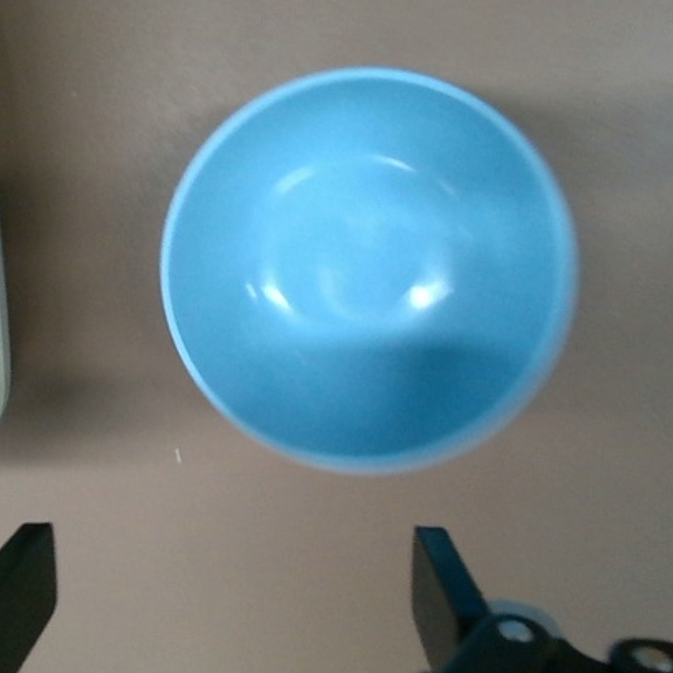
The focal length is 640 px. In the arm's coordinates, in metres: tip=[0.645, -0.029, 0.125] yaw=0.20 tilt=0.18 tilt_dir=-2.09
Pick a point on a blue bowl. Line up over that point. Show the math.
Blue bowl: at (371, 267)
Going straight down, the gripper lands at: (280, 410)
Gap right in the picture ≈ 0.037 m
Gap up in the picture ≈ 0.063 m
Picture right, in the arm's axes = (cos(yaw), sin(yaw)) = (cos(0.20), sin(0.20)) = (0.980, 0.199)
Picture up, in the arm's axes = (-sin(yaw), cos(yaw)) = (-0.199, 0.980)
Move = gap right · picture right + gap up · picture up = 0.037 · (0.980, 0.199) + 0.063 · (-0.199, 0.980) = (0.024, 0.069) m
Target = tip + move = (0.645, -0.029) + (0.024, 0.069) = (0.669, 0.040) m
Length of the move = √(0.024² + 0.069²) = 0.073 m
Lined up to begin with (within 0.02 m)? 0.073 ≥ 0.02, so no
